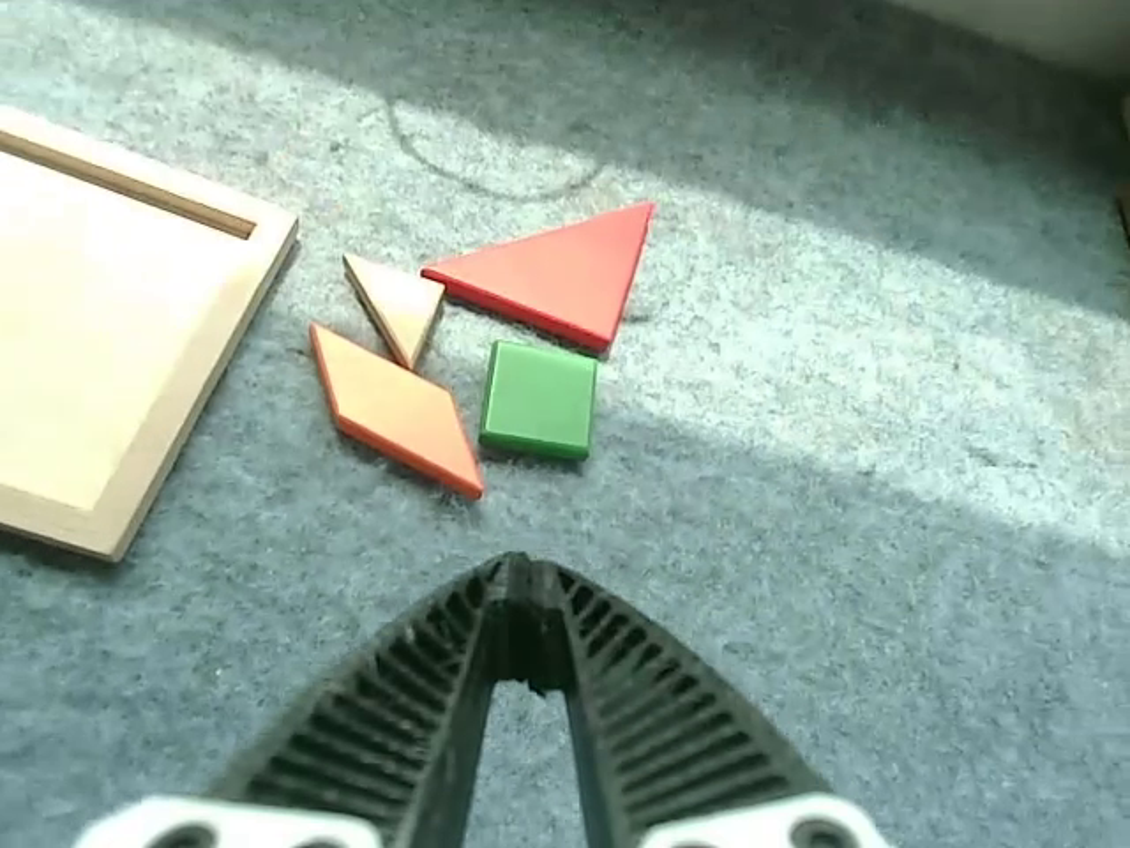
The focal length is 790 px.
Query: Please work out how wide the green square at x=539, y=401 is. (Unit: cm)
Result: 3.5
Query: Compute the depth of the green square at x=539, y=401 in camera coordinates. (Unit: cm)
Result: 25.6
